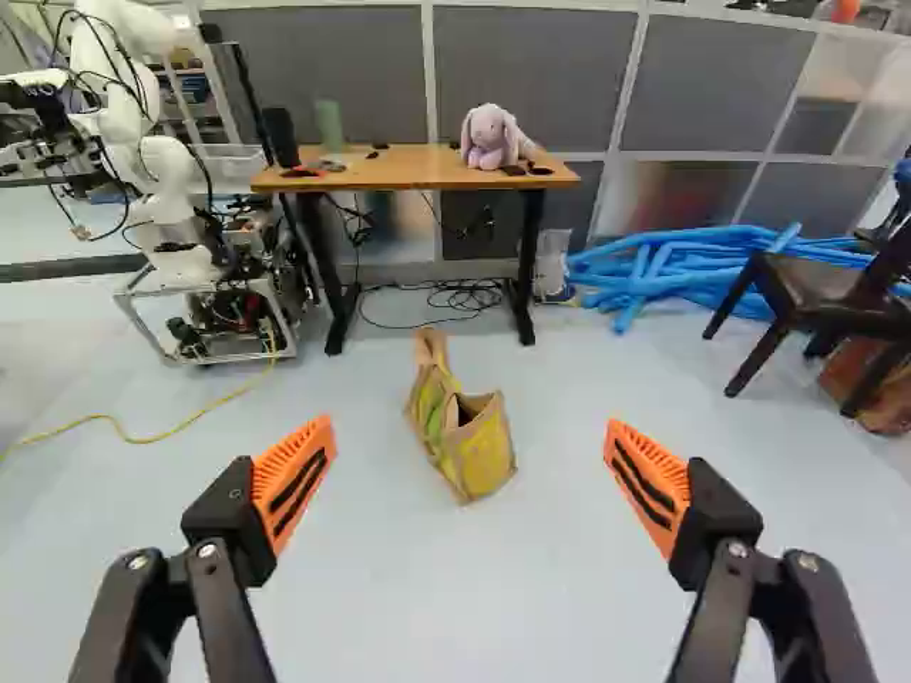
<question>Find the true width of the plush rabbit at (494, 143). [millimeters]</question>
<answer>211 mm</answer>
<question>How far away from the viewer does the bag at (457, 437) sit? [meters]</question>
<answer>0.863 m</answer>
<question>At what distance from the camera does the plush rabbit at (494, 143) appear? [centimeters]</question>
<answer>114.5 cm</answer>
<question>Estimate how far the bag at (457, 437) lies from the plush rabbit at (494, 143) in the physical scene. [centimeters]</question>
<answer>97.1 cm</answer>
